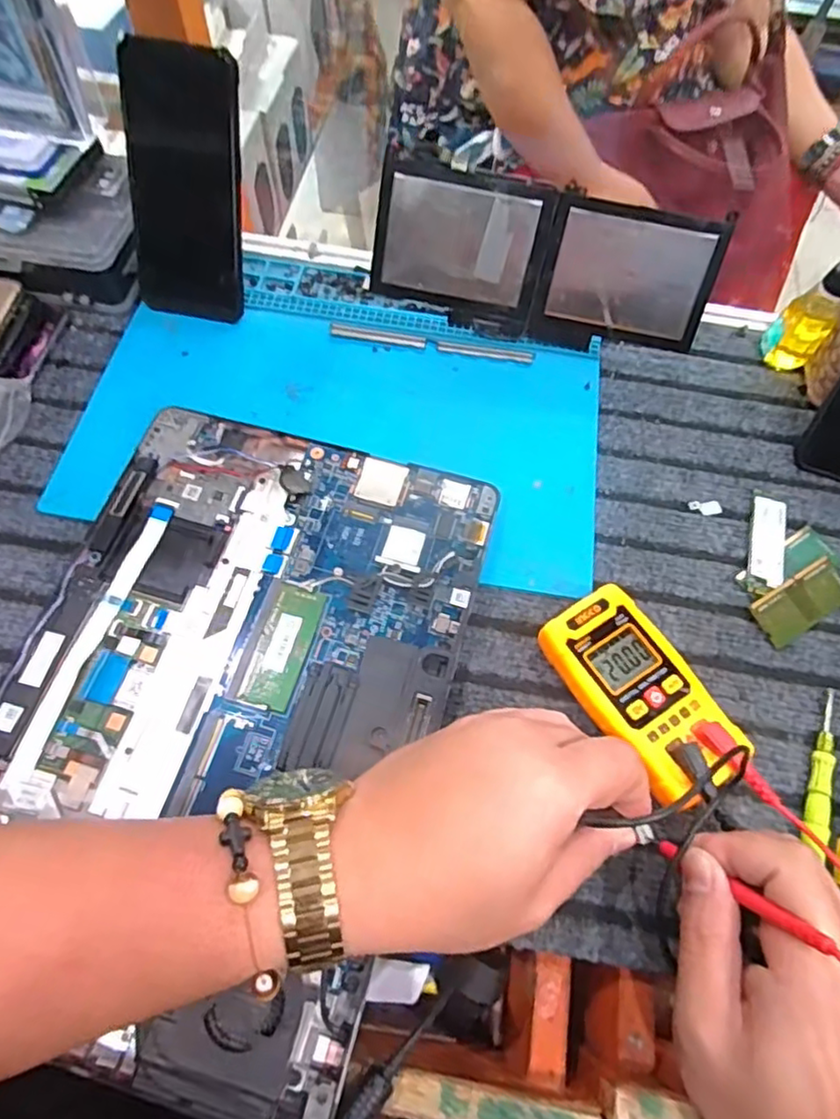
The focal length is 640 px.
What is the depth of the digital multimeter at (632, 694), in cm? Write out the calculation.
Opposite edges: (551, 618), (689, 790)
Physical size ~ 12.0 cm
Size in pixels = sqrt((689 - 551)**2 + (790 - 618)**2) = 221 px
Distance from the camera = focal length * physical size / size in pixels = 640 * 12.0 / 221 = 34.8 cm
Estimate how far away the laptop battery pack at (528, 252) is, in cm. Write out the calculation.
Opposite edges: (375, 223), (709, 299)
Physical size ~ 23.8 cm
Size in pixels = sqrt((709 - 375)**2 + (299 - 223)**2) = 343 px
Distance from the camera = focal length * physical size / size in pixels = 640 * 23.8 / 343 = 44.4 cm
